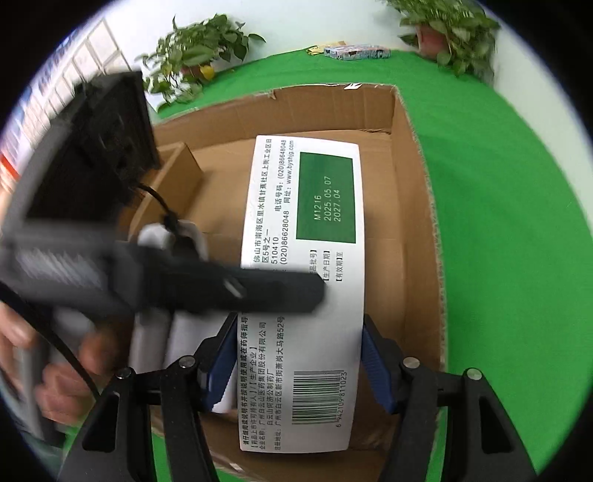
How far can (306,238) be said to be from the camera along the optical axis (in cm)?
11.2

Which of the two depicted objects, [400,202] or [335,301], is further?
[400,202]

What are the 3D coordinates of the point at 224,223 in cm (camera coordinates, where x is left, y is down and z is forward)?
(7.5, -3.4, 22.1)

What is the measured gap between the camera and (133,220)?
0.556ft

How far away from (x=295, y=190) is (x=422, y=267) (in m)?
0.09

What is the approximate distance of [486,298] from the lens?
138 mm

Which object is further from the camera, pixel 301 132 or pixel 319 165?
pixel 301 132

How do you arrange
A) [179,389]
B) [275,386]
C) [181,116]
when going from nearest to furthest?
[179,389] < [275,386] < [181,116]

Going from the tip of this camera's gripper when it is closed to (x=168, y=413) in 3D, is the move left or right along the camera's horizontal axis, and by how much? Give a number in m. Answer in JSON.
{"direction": "left", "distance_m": 0.039}

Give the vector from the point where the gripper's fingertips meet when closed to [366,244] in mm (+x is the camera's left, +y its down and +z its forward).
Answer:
(-54, -46, 48)

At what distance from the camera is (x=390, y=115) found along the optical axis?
8.42 inches

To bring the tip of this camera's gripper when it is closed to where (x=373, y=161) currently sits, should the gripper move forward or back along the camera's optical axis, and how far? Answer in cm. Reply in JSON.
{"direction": "forward", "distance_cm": 8.8}

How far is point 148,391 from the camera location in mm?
59

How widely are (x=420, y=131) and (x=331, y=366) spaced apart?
1.011 ft

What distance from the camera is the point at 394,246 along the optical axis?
170mm

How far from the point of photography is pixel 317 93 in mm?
216

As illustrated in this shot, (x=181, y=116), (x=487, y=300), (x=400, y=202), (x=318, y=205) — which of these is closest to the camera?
(x=318, y=205)

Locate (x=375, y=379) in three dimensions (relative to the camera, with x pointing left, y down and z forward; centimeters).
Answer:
(-3.2, 5.1, 8.0)

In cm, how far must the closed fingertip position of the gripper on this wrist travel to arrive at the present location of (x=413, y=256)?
8.7

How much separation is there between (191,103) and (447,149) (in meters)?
0.69

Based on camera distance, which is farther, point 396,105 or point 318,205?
point 396,105

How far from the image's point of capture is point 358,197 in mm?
119

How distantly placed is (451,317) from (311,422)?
12.6 centimetres

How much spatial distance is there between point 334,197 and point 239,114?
0.23 m

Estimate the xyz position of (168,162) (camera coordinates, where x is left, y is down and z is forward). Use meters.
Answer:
(0.144, -0.103, 0.206)

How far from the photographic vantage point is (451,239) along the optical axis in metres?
0.17

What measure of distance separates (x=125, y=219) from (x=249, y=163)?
16.9cm
